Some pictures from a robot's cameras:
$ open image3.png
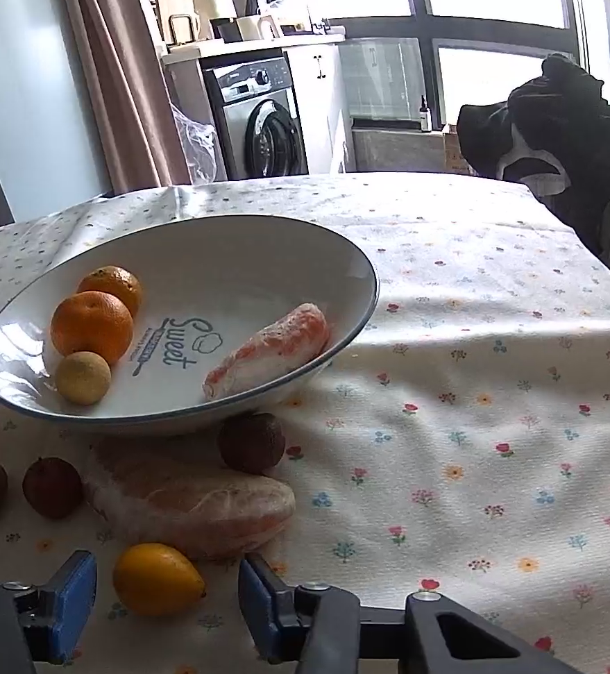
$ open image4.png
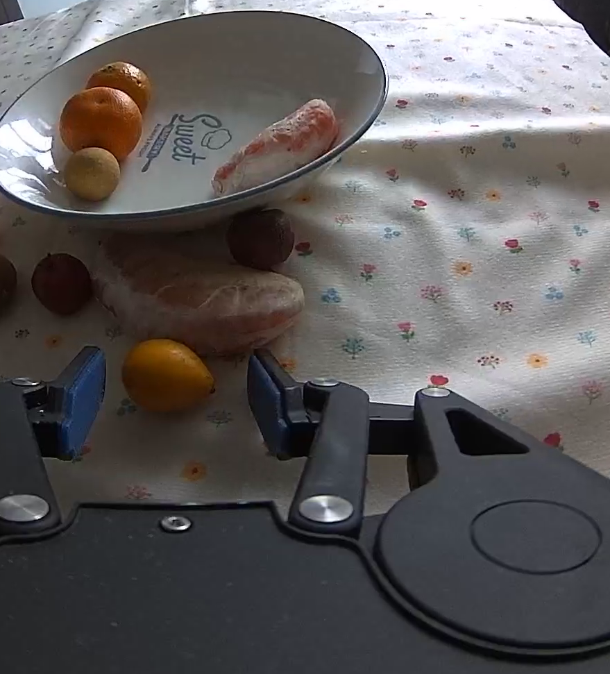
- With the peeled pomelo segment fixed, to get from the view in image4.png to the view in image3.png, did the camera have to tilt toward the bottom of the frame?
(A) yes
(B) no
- B
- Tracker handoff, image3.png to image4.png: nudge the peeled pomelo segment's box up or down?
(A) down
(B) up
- B
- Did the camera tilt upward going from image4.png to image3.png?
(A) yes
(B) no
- A
